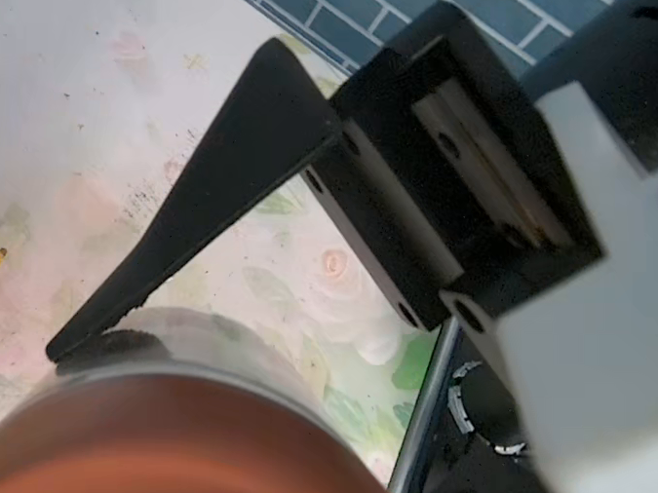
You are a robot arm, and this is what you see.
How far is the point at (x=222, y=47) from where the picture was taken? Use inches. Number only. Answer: 25.5
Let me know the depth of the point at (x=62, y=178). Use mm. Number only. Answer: 489
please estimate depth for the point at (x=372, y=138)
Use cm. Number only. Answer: 13.9
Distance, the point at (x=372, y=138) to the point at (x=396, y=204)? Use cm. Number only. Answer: 1.8
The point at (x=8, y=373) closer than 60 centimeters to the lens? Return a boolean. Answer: true
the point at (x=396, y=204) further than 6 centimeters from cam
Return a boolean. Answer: true
